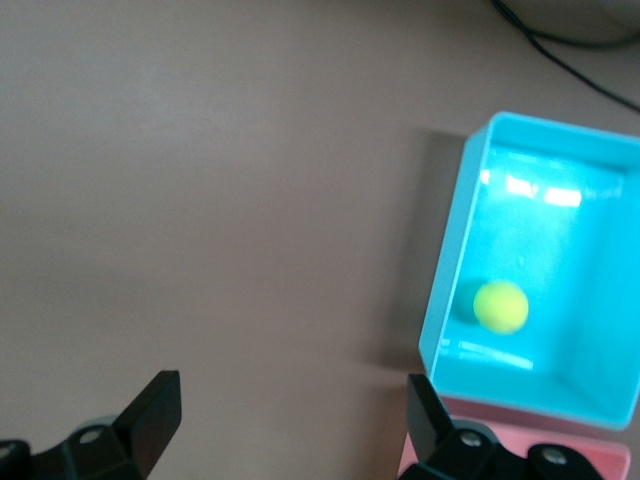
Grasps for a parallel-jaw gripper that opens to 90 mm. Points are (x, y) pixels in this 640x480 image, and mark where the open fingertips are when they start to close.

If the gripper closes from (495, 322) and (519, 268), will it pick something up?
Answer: No

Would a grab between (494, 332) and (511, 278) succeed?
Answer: Yes

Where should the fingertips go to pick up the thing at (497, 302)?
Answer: [[477, 331], [516, 277]]

